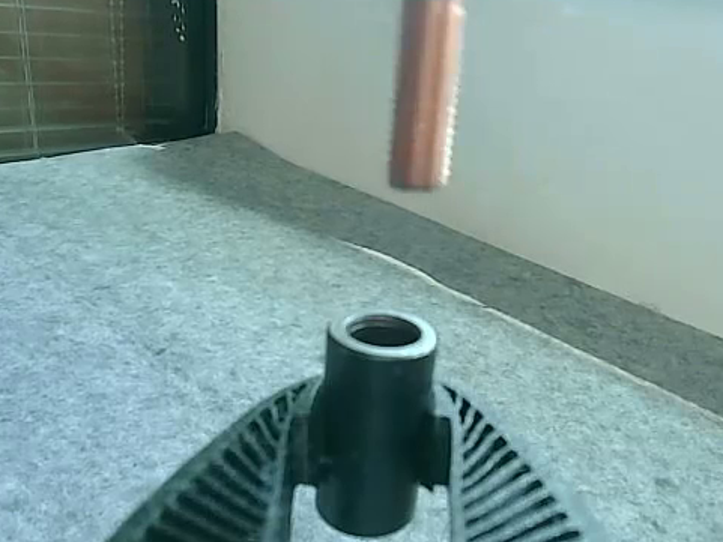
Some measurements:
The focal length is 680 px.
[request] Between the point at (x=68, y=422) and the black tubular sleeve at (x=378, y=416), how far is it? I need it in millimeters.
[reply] It's about 266 millimeters.
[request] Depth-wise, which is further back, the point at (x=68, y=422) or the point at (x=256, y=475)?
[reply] The point at (x=68, y=422).
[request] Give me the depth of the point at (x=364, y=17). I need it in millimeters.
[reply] Depth: 608 millimeters.
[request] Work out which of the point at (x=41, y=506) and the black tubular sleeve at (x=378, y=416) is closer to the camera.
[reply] The black tubular sleeve at (x=378, y=416) is nearer the lens.
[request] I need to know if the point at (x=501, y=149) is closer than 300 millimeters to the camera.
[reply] No
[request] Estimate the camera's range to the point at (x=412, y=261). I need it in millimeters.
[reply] Its depth is about 522 millimeters.
